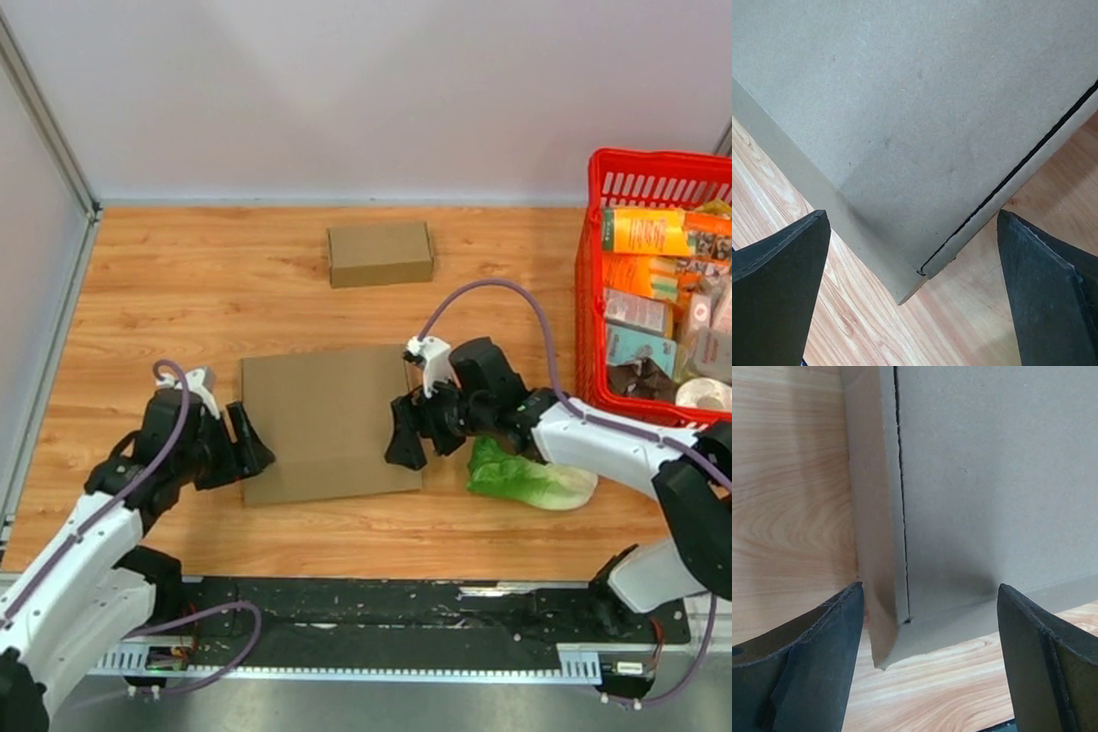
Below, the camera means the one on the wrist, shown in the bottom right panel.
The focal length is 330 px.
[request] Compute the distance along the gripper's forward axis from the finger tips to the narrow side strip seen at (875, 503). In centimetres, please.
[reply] 2.0 cm.
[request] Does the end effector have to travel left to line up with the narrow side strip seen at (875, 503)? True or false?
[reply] True.
